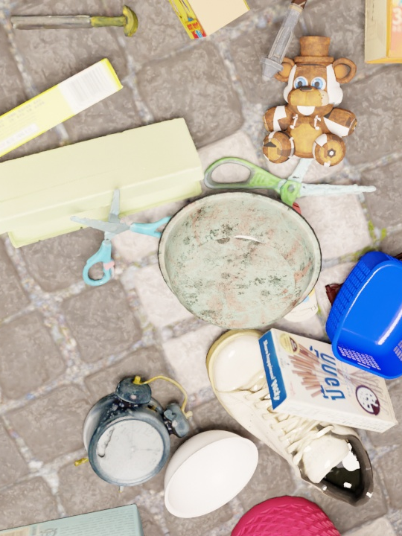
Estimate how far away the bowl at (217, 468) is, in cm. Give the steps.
Edges: (165, 470), (255, 470)
True span across the view ≈ 9.6 cm
Span in pixels = 255 − 165 = 90 px
Focal length ≈ 680 px
Distance from the camera = focal length × true span ÷ span in pixels = 680 × 9.6 ÷ 90 = 72.5 cm
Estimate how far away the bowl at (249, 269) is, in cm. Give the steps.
Edges: (157, 260), (321, 260)
True span across the view ≈ 15.4 cm
Span in pixels = 321 − 157 = 164 px
Distance from the camera = focal length × true span ÷ span in pixels = 680 × 15.4 ÷ 164 = 63.9 cm
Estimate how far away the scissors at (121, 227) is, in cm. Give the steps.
Edges: (89, 285), (169, 216)
True span across the view ≈ 9.7 cm
Span in pixels = √((169 − 89)² + (285 − 216)²) = 106 px
Distance from the camera = focal length × true span ÷ span in pixels = 680 × 9.7 ÷ 106 = 62.2 cm
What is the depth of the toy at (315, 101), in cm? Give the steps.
Edges: (321, 36), (321, 164)
True span across the view ≈ 11.7 cm
Span in pixels = 164 − 36 = 128 px
Distance from the camera = focal length × true span ÷ span in pixels = 680 × 11.7 ÷ 128 = 62.2 cm
